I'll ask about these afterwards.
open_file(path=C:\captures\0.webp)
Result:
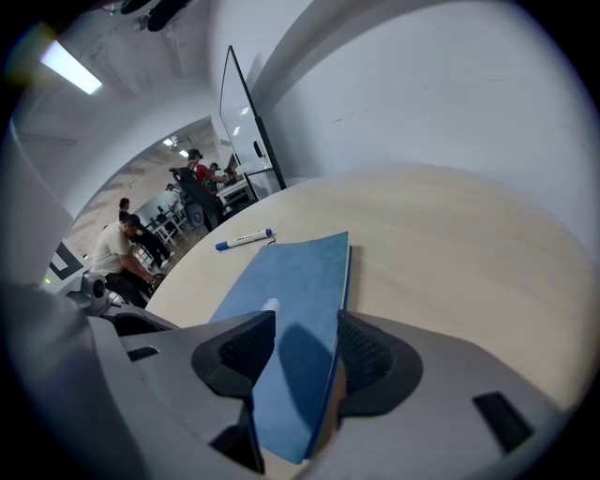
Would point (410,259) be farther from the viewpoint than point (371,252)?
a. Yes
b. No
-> b
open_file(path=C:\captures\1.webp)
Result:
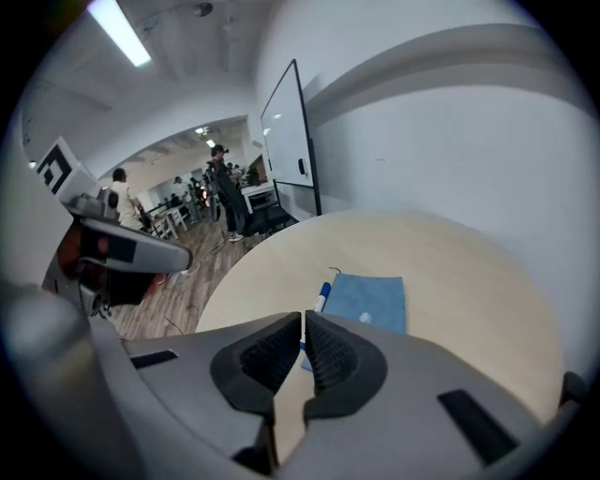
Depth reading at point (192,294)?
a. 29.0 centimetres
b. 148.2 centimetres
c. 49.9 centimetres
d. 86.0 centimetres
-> b
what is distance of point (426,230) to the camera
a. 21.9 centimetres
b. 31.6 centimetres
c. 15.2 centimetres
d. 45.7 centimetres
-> d
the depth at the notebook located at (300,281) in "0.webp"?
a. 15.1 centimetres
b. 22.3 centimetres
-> a
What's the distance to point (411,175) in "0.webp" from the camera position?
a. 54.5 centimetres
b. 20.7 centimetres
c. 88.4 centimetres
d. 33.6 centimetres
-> d
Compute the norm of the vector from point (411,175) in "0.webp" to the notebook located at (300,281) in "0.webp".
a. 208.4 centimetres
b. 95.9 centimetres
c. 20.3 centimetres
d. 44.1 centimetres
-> d
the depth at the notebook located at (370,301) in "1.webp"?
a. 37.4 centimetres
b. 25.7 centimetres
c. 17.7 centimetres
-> b
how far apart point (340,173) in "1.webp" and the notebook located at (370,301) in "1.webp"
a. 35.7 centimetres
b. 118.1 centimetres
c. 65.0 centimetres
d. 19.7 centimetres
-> b
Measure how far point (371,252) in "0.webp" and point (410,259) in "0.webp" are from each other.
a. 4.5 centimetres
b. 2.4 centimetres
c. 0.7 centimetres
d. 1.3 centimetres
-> a
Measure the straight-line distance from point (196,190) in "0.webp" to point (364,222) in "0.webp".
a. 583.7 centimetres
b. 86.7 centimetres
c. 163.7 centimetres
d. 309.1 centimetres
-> c
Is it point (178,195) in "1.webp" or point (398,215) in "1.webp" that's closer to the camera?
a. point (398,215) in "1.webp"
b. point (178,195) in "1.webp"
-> a
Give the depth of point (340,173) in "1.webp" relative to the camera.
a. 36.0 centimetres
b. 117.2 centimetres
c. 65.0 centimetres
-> b
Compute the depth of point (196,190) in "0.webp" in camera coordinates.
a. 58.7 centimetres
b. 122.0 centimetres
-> b
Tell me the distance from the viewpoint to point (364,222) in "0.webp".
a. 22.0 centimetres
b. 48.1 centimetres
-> a
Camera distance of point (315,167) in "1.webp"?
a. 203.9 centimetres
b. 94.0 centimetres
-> b
